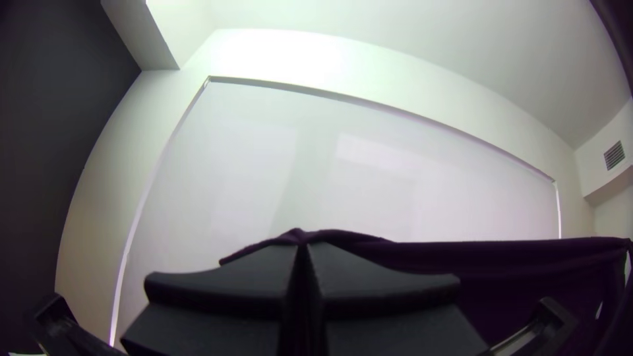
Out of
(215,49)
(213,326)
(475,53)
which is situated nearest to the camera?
(213,326)

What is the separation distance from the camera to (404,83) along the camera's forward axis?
2.692ft

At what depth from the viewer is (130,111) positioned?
0.90 meters

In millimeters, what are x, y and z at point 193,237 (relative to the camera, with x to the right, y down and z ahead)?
(-334, 173, 642)

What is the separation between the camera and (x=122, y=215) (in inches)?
27.07

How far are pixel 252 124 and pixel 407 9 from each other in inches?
33.04

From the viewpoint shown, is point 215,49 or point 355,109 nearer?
point 355,109

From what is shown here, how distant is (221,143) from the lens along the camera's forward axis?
764 millimetres

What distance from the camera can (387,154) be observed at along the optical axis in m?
0.70

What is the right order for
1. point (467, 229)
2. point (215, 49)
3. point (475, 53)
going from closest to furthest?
point (467, 229), point (475, 53), point (215, 49)

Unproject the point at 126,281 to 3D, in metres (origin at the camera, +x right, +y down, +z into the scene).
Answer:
(-0.637, 0.362, 0.591)

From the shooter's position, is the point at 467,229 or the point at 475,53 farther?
the point at 475,53

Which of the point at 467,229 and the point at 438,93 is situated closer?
the point at 467,229

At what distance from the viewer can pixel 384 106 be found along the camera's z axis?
77.4 cm

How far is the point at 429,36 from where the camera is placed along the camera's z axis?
757mm

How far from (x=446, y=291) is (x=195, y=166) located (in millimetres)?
808

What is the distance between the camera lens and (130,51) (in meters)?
0.87

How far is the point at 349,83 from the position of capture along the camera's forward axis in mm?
828

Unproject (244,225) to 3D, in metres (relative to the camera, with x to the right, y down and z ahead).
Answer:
(-0.164, 0.126, 0.648)

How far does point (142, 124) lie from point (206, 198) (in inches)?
22.36

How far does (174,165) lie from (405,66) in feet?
3.48

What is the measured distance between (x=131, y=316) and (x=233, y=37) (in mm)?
1407

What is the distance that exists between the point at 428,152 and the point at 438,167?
64 mm
